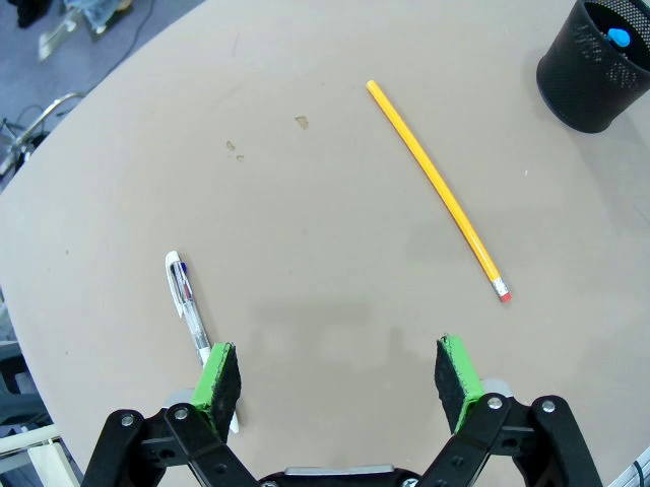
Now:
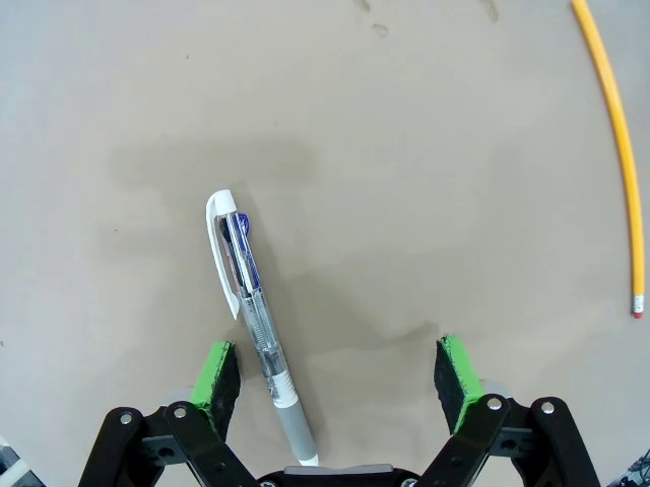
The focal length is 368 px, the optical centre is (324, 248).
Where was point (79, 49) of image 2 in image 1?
[110, 190]
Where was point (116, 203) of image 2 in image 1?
[129, 265]
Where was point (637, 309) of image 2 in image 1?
[500, 293]
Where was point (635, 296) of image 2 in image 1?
[492, 282]
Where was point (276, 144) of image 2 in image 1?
[196, 227]
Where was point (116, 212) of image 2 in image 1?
[129, 269]
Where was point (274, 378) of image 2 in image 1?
[201, 353]
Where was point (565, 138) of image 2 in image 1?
[367, 181]
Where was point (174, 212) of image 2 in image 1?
[154, 266]
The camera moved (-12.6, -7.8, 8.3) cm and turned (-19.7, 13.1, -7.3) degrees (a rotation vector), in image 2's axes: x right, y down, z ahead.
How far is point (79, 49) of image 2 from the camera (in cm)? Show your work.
In image 1: (110, 190)
Lens distortion: too large to triangulate
Depth by eye ~ 11.6 cm
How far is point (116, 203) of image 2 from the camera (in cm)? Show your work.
In image 1: (129, 265)
Lens distortion: too large to triangulate
Depth by eye ~ 13.3 cm
